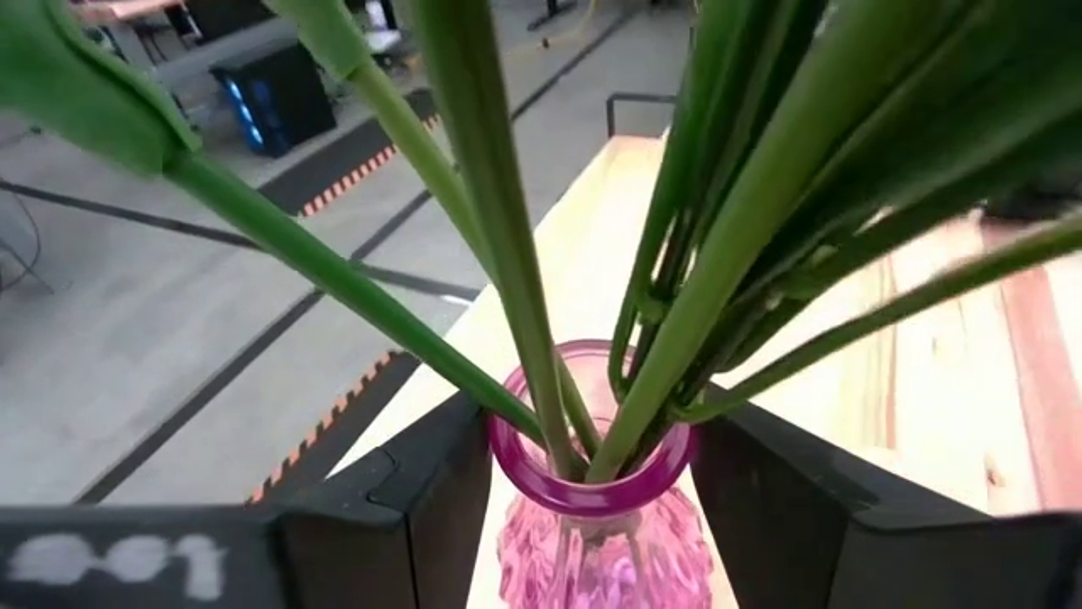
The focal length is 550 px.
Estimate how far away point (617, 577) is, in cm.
10.7
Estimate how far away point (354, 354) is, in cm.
180.9
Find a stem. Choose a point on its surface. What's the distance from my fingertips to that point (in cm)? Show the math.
Where the fingertips would meet: at (595, 405), depth ≈ 11.0 cm
Stem: at (215, 186), depth ≈ 6.1 cm
Ahead = object depth - fingertip depth = 6.1 - 11.0 = -4.9 cm
Right of the fingertips ≈ -4.7 cm
Down from the fingertips ≈ -3.3 cm
Total distance = √(ahead² + right² + down²) = √((-4.9)² + (-4.7)² + (-3.3)²) = 7.5 cm
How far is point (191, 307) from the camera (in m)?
2.105
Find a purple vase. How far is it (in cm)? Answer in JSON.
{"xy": [599, 543], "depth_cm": 10.6}
